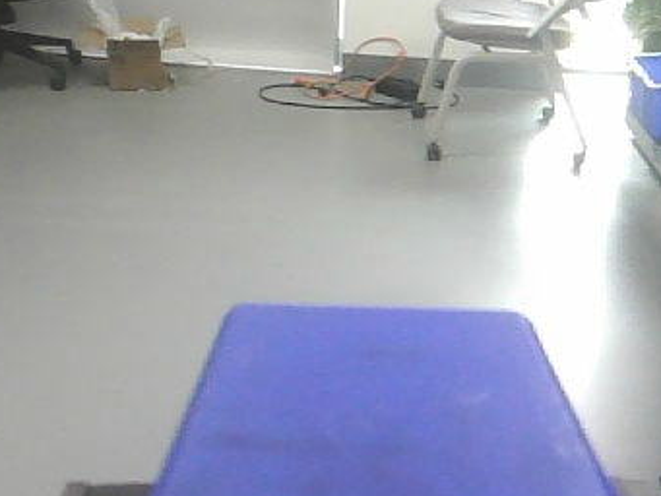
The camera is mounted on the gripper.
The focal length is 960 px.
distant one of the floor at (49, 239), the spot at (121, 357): The floor at (49, 239)
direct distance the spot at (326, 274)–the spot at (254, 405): 2.2m
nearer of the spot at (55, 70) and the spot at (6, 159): The spot at (6, 159)
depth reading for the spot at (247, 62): 3.8m
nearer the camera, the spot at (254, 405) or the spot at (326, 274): The spot at (254, 405)
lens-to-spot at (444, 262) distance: 2.4m
